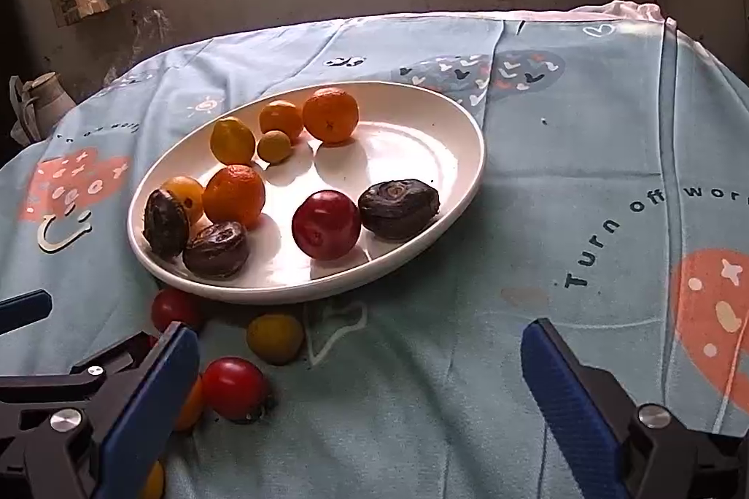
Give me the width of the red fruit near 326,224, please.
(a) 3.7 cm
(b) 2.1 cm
(a) 3.7 cm
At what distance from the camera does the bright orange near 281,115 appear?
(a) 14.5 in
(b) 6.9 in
(a) 14.5 in
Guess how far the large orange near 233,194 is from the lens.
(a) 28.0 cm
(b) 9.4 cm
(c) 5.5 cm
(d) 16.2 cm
(a) 28.0 cm
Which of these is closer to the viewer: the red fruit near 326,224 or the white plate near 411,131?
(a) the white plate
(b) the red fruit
(b) the red fruit
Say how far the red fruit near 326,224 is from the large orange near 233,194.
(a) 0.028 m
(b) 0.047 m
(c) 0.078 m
(c) 0.078 m
